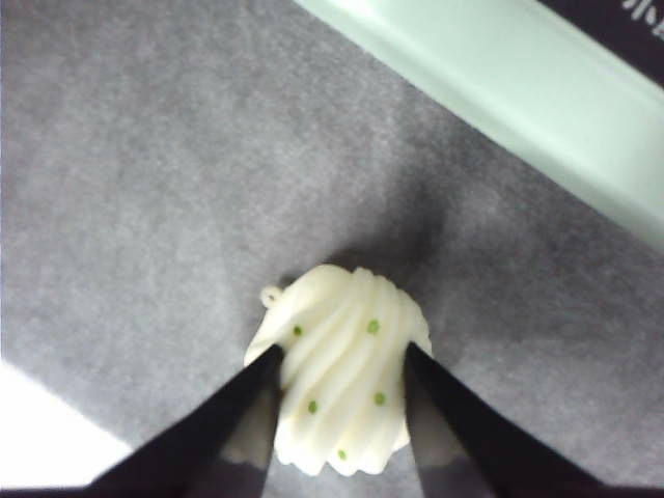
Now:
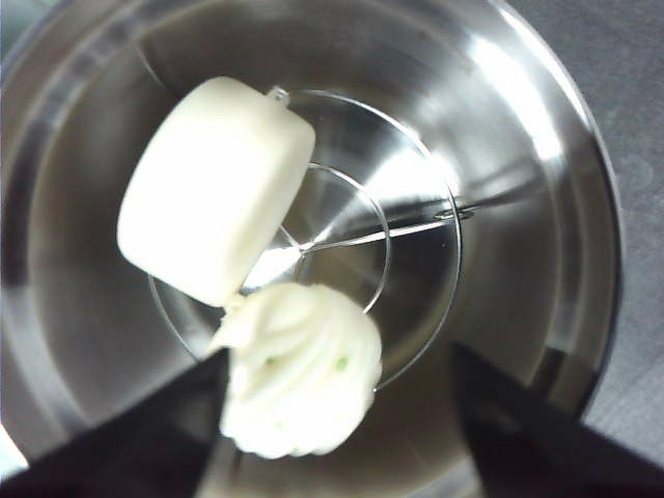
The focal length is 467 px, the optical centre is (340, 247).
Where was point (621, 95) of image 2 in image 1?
out of view
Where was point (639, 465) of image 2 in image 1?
on the gripper
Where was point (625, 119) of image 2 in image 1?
out of view
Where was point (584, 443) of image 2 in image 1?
on the gripper
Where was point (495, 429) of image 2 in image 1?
on the gripper
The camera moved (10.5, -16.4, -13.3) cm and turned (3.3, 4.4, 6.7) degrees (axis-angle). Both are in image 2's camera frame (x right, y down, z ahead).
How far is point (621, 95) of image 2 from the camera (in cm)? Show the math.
In image 1: out of view, so can't triangulate
Depth by eye ~ 23.1 cm
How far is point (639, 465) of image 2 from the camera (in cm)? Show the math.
In image 1: it moves with the camera, so can't triangulate
Depth by eye ~ 6.9 cm
